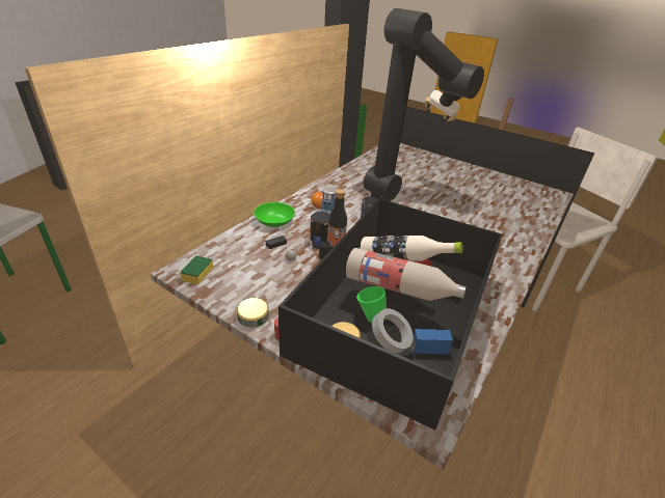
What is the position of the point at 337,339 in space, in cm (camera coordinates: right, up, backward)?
(1.0, -19.6, -88.2)

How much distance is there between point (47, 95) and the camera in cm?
112.8

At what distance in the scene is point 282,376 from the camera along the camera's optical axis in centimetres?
181.2

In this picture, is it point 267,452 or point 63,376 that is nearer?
point 267,452

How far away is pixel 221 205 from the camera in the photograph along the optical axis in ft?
6.09

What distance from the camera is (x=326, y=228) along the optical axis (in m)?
1.35

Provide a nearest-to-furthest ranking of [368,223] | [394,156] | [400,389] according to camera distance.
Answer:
[400,389] < [368,223] < [394,156]

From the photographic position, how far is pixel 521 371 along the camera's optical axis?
6.259 feet

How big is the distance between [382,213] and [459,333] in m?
0.47

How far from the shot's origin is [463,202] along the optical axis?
1727mm

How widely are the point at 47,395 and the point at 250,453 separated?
0.89 metres

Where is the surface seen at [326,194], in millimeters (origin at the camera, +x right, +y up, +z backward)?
(-20, 194, -1454)

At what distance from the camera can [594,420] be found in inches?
67.82

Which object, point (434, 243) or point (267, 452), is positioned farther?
point (267, 452)

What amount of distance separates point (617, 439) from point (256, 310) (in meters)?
1.59

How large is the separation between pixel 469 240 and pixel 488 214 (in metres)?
0.45

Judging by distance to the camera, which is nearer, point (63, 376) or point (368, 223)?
point (368, 223)

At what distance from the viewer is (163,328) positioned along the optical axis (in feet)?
6.05

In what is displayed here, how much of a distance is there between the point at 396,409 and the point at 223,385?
106.9 cm

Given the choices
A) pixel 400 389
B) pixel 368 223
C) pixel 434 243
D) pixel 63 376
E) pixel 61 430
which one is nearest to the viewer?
pixel 400 389

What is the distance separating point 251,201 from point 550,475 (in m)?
1.69

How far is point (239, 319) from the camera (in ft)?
3.56

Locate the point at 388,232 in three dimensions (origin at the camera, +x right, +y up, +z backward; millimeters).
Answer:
(191, 55, -1404)
